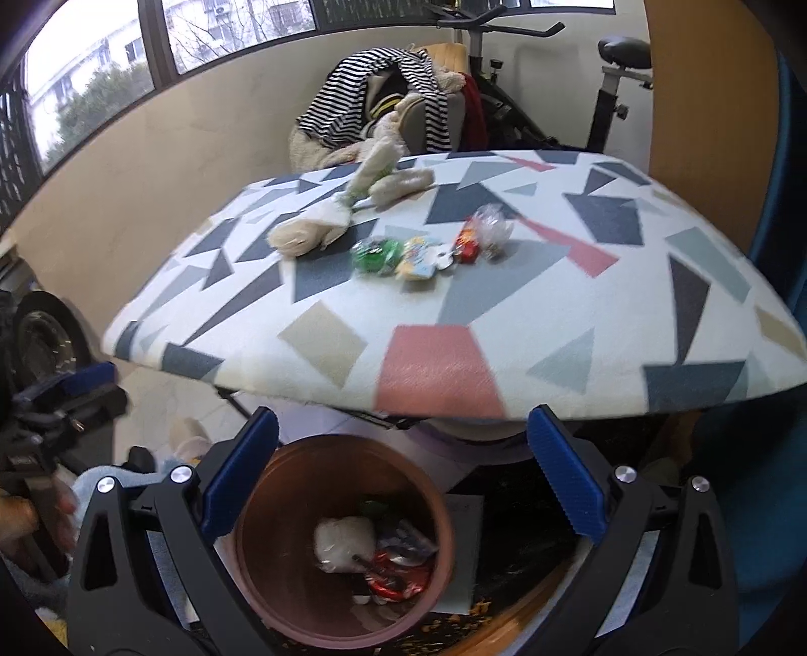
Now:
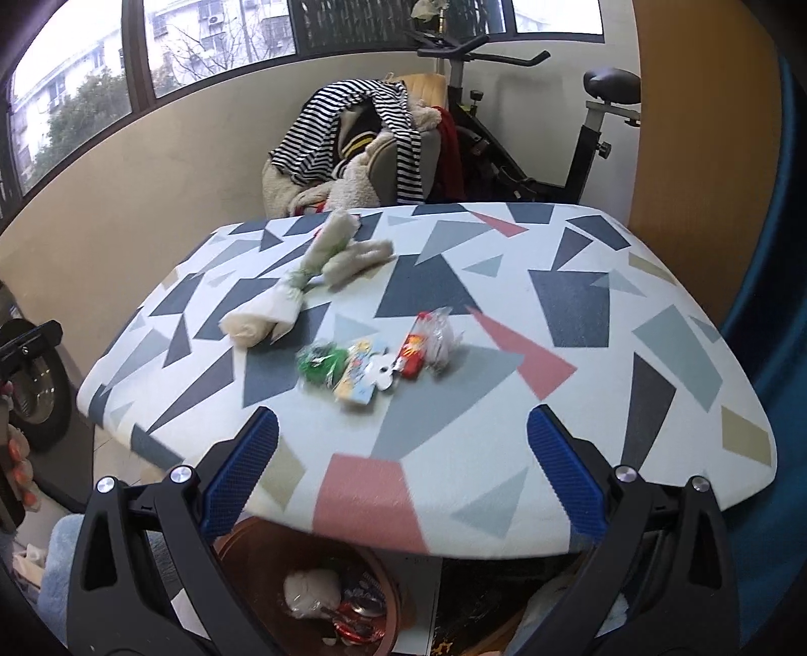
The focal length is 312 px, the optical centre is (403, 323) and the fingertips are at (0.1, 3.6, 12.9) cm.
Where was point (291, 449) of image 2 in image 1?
[351, 328]
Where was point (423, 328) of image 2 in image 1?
[475, 222]
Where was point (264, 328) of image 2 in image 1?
[316, 234]
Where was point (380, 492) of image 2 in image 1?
[449, 355]
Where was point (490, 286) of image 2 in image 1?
[529, 202]
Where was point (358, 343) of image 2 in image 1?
[413, 239]
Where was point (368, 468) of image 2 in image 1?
[435, 334]
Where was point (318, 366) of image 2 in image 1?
[376, 253]
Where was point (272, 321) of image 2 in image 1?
[325, 225]
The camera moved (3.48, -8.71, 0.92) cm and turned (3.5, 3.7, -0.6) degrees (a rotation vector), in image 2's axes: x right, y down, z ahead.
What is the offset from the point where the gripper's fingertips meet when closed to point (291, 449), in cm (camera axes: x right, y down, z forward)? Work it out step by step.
Match in image 1: (351, 328)
Lens distortion: too large to triangulate
Depth by eye ≈ 23.3 cm
Right of the camera ≈ -9.4 cm
Down from the camera ≈ 10.6 cm
Offset = (right, down, depth) − fingertips = (-9.4, 10.6, 23.3) − (0.1, 3.6, 12.9) = (-9.5, 7.0, 10.4) cm
Would closing now pinch that exact spot? no
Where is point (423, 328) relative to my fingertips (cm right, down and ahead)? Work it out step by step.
Match in image 1: (475, 222)
Lens distortion: small
Without the rotation = (475, 222) rotated by (-3.5, -3.7, 0.6) degrees = (454, 244)
Shift in y = 244 − 328 = -84 px
Pixels from centre = 244 − 323 = -79 px
Depth = (focal length × move down − pixels from centre × move ahead) ÷ shift = (312 × (-8.71) − (-79) × 0.92) ÷ (-84) = (-2717.52 − (-72.68)) ÷ (-84) = -2644.84 ÷ (-84) = 31.5 cm
Right of the camera = (x − centre x) × depth ÷ focal length = (423 − 403) × 31.5 ÷ 312 = 2.0 cm
Down from the camera = (y − centre y) × depth ÷ focal length = (328 − 323) × 31.5 ÷ 312 = 0.5 cm
Offset = (right, down, depth) − fingertips = (2.0, 0.5, 31.5) − (0.1, 3.6, 12.9) = (1.9, -3.1, 18.6) cm
Would closing now pinch that exact spot? no
